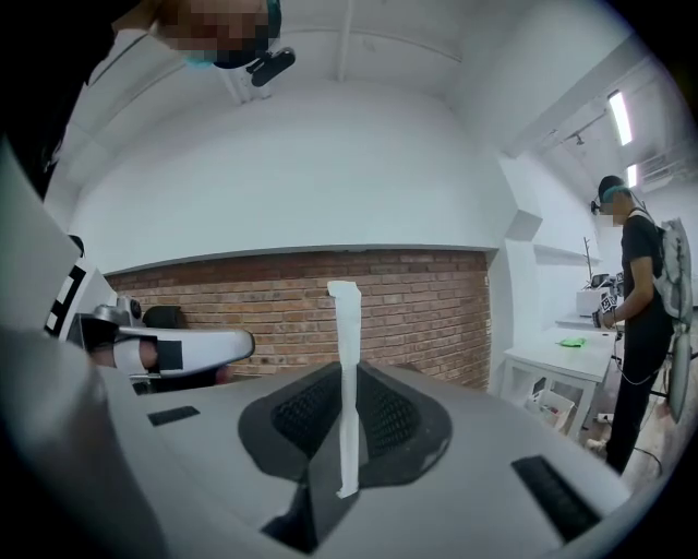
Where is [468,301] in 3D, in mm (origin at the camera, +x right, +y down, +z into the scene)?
(801, 150, 960)

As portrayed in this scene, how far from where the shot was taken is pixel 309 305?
85.3cm

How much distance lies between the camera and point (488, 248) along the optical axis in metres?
0.886

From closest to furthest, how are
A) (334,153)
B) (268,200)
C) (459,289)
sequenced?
(268,200)
(334,153)
(459,289)

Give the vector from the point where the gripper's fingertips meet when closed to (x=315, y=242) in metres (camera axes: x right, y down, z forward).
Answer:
(-0.147, -0.224, 0.648)

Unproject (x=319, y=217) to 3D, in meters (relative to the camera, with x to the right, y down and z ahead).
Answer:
(-0.144, -0.300, 0.768)

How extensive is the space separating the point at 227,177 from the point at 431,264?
1.323 meters

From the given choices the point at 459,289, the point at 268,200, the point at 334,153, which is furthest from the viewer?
the point at 459,289

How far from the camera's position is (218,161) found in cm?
73.9

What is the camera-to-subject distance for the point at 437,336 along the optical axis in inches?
35.62

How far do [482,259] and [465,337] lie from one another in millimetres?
583

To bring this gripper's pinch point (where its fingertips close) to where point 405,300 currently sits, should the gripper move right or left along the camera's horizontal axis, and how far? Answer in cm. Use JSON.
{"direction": "right", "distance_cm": 32.9}

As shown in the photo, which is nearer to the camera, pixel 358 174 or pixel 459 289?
pixel 358 174

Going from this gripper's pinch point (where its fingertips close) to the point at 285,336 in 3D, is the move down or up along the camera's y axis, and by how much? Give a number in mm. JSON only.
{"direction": "down", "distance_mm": 252}

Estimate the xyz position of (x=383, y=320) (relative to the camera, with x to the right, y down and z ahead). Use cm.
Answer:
(19.0, 22.5, 88.2)

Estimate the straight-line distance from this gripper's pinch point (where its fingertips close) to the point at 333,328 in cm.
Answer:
77.7

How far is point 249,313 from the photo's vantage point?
815 mm

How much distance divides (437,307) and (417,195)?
2.193 feet

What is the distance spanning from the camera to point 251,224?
0.729m

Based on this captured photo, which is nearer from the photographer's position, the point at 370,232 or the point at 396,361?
the point at 370,232

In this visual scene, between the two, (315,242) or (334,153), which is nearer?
(315,242)

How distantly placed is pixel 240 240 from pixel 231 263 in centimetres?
20.4

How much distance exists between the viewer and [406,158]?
870 millimetres

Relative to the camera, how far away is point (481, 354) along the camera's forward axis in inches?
36.66

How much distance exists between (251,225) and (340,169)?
0.558 metres

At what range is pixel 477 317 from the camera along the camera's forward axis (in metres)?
0.957

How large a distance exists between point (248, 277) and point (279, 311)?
262mm
